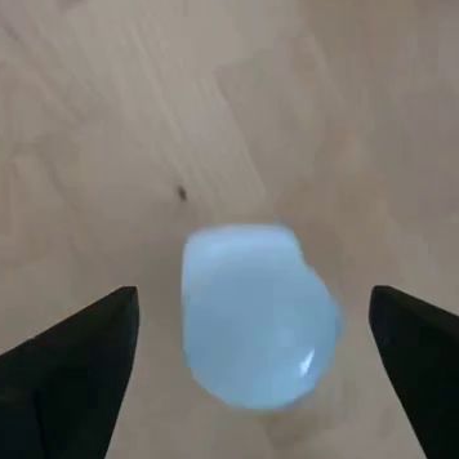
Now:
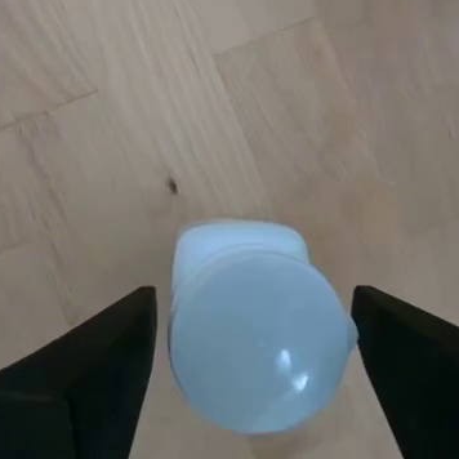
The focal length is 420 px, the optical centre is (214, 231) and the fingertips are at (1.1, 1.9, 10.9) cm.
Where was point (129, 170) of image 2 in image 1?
[141, 181]
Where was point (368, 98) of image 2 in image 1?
[360, 102]
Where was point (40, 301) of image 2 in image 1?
[65, 303]
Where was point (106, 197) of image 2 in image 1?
[121, 206]
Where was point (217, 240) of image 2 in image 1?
[220, 242]
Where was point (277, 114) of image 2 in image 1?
[275, 122]
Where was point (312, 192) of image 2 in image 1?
[311, 193]
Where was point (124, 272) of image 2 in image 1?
[140, 274]
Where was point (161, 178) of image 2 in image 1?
[171, 186]
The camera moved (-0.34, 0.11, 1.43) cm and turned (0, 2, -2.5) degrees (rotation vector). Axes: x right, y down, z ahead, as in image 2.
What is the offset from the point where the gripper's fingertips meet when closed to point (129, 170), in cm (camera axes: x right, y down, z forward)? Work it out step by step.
Match in image 1: (141, 181)
Lens distortion: small
Corrected for the turn = (141, 181) rotated by (0, -2, 2.5) degrees = (128, 177)
Disparity in y = 177 - 170 = 7 px, too small to triangulate
Estimated depth ≈ 16.6 cm
Right of the camera = (x - centre x) × depth / focal length = (129 - 214) × 16.6 / 420 = -3.4 cm
Down from the camera = (y - centre y) × depth / focal length = (170 - 231) × 16.6 / 420 = -2.4 cm
From the fingertips = (right, down, depth) - fingertips = (-3.4, -2.4, 16.6) - (1.1, 1.9, 10.9) = (-4.5, -4.3, 5.7) cm
Between the fingers? no
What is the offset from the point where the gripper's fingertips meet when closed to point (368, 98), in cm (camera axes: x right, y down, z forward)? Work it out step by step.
Match in image 1: (360, 102)
Lens distortion: small
Corrected for the turn = (360, 102) rotated by (0, -2, 2.5) degrees = (349, 110)
Disparity in x = 349 - 368 = -19 px
Pixels from centre = 349 - 214 = 135 px
Depth = (focal length × move right - pixels from centre × move ahead) / disparity = (420 × (-0.34) - 135 × 1.43) / (-19) = (-142.8 - 193.05) / (-19) = -335.85 / (-19) = 17.7 cm
Right of the camera = (x - centre x) × depth / focal length = (368 - 214) × 17.7 / 420 = 6.5 cm
Down from the camera = (y - centre y) × depth / focal length = (98 - 231) × 17.7 / 420 = -5.6 cm
From the fingertips = (right, down, depth) - fingertips = (6.5, -5.6, 17.7) - (1.1, 1.9, 10.9) = (5.4, -7.5, 6.8) cm
Between the fingers? no
